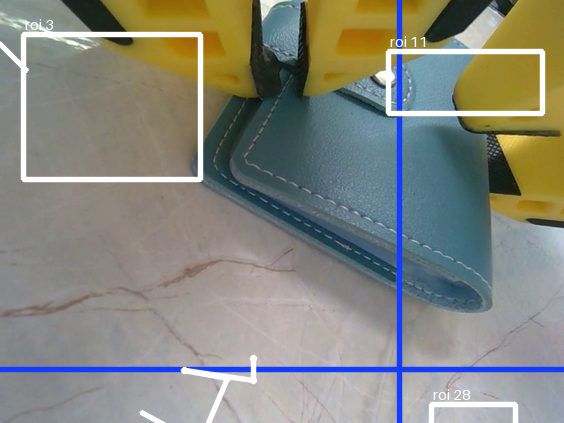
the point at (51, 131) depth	64 mm.
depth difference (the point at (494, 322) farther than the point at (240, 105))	27 mm.
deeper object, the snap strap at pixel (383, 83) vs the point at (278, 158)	The snap strap at pixel (383, 83).
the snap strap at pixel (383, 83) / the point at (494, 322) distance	85 mm.
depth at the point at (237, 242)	75 mm.
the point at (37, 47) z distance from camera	69 mm.
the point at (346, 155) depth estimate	83 mm.
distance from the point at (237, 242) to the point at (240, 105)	35 mm.
